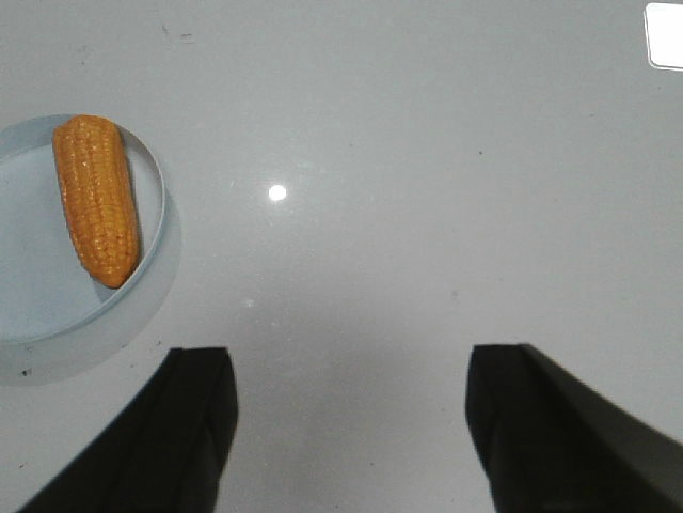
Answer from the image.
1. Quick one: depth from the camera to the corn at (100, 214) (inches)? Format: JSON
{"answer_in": 13.8}
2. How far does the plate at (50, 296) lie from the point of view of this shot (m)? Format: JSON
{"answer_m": 0.369}
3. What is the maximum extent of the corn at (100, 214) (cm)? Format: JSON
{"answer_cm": 13.1}
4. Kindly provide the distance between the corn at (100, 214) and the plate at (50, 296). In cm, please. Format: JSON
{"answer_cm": 7.3}
